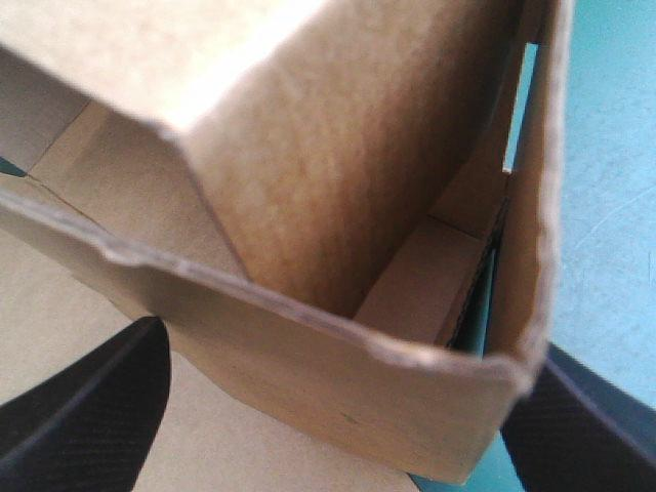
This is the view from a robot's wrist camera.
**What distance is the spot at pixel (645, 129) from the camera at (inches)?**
9.7 in

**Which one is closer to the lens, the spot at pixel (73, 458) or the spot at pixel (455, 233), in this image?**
the spot at pixel (73, 458)

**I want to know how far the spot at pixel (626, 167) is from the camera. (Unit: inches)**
9.4 in

